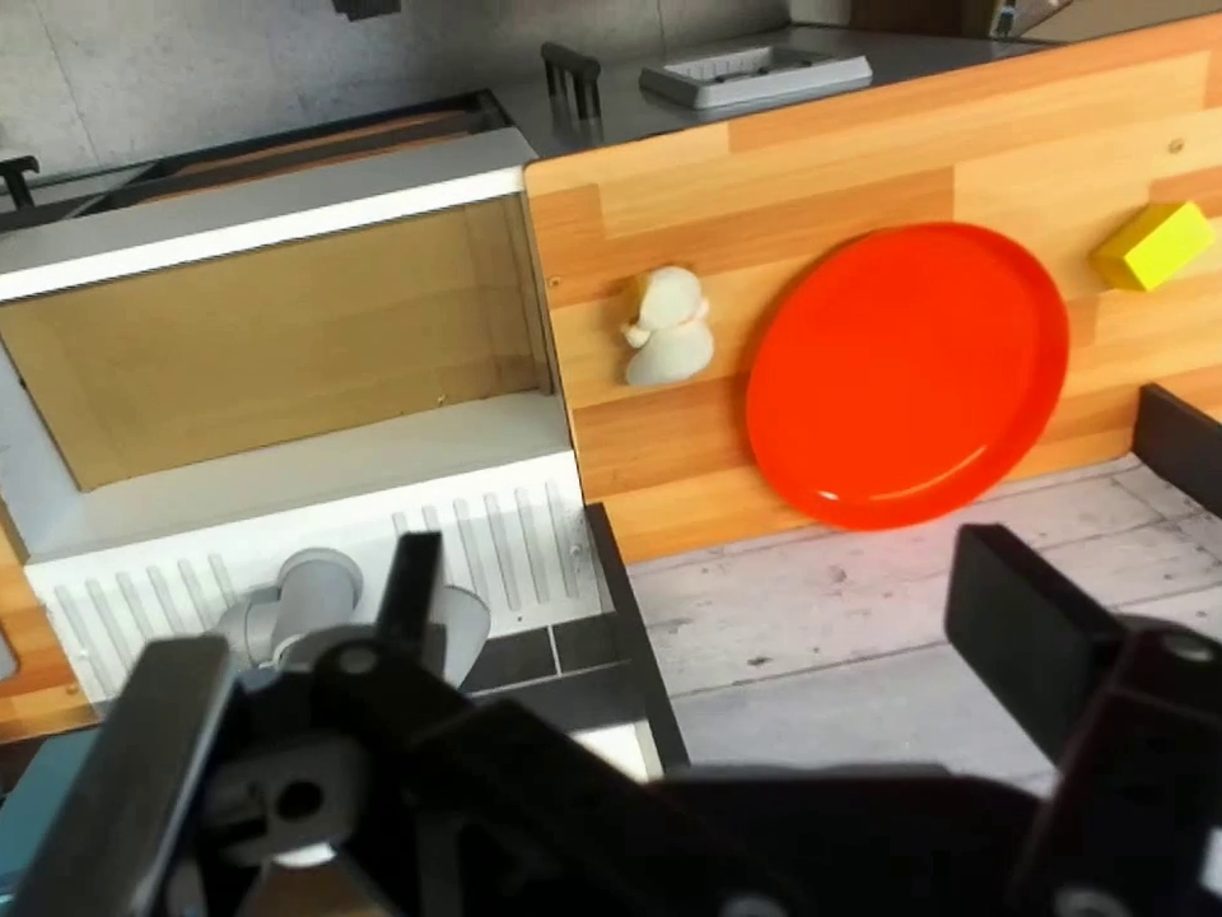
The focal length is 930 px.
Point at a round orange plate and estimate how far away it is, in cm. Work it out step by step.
Pixel: (905, 375)
Opposite edges: (765, 482), (1043, 265)
Size in pixels = √((1043 − 765)² + (482 − 265)²) = 353 px
Physical size ≈ 19.0 cm
Distance from the camera = focal length × physical size / size in pixels = 930 × 19.0 / 353 = 50.1 cm
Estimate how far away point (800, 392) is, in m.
0.545
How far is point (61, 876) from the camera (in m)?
0.074
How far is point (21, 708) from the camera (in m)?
0.589
